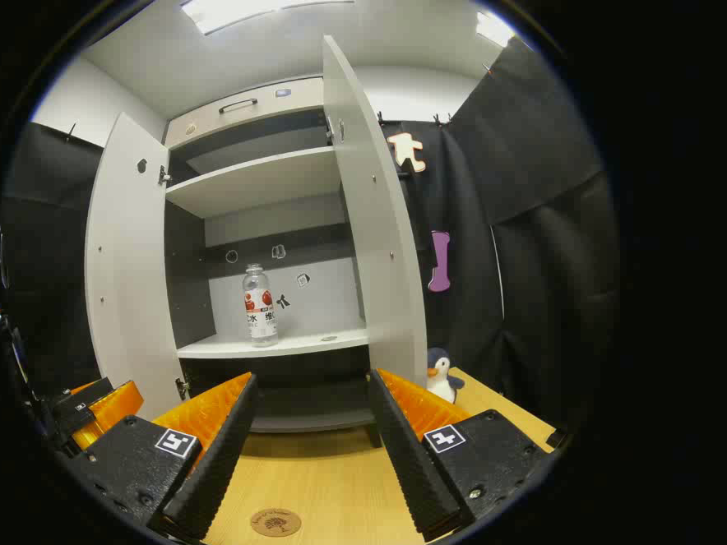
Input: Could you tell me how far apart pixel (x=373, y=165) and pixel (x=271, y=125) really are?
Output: About 0.490 metres
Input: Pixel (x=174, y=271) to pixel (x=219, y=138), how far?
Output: About 0.465 metres
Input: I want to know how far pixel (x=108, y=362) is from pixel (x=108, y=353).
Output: About 0.018 metres
